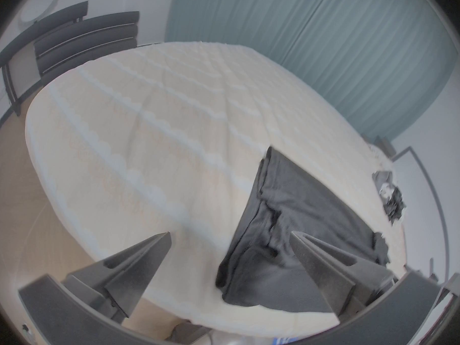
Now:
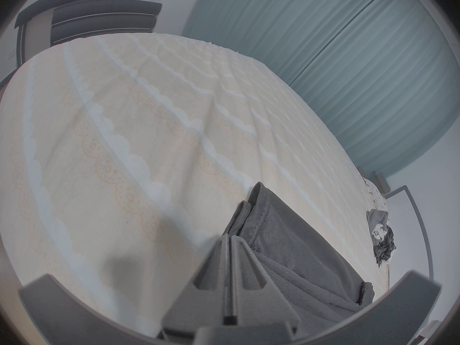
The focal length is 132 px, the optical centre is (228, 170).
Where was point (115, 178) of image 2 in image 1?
[186, 153]
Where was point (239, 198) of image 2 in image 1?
[260, 158]
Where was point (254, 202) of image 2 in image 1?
[270, 156]
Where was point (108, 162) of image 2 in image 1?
[177, 145]
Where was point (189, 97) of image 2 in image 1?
[208, 97]
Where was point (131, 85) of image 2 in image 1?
[165, 94]
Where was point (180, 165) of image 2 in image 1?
[220, 141]
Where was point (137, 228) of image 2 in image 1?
[207, 178]
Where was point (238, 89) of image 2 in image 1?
[239, 82]
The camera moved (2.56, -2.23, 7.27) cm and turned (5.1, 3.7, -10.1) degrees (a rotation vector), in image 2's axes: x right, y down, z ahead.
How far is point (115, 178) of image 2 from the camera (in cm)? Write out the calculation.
Same point in image 1: (186, 153)
Lens distortion: too large to triangulate
Estimated depth ≈ 7.9 cm
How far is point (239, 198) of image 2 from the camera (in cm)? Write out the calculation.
Same point in image 1: (260, 158)
Lens distortion: small
Without the rotation = (260, 158) rotated by (-5.1, -3.7, 10.1) degrees = (252, 175)
Parallax in y = 175 - 198 = -23 px
Pixels from centre = 175 - 170 = 5 px
Depth = (focal length * move down - pixels from centre * move ahead) / parallax = (132 * (-2.23) - 5 * 7.27) / (-23) = (-294.36 - 36.35) / (-23) = -330.71 / (-23) = 14.4 cm
